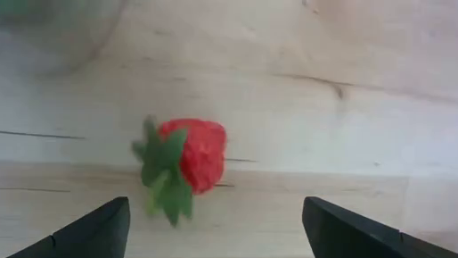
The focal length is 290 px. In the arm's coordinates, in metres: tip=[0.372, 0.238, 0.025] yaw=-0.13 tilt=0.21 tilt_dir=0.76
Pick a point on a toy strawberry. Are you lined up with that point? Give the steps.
Toy strawberry: at (179, 154)
Going straight down, the gripper lands at: (213, 190)
Offset right in the image ~ -0.015 m
Offset up in the image ~ 0.018 m
Image right, in the arm's axes = (cos(yaw), sin(yaw)) = (cos(-0.13), sin(-0.13)) = (0.992, -0.130)
Image up, in the arm's axes = (-sin(yaw), cos(yaw)) = (0.130, 0.992)
Move = offset right * image right + offset up * image up = -0.015 * (0.992, -0.130) + 0.018 * (0.130, 0.992) = (-0.013, 0.020) m
New position = tip + move = (0.372, 0.238) + (-0.013, 0.020) = (0.359, 0.258) m
Length of the move = sqrt((-0.013)**2 + 0.020**2) = 0.024 m
Lined up (within 0.02 m)? 0.024 >= 0.02, so no
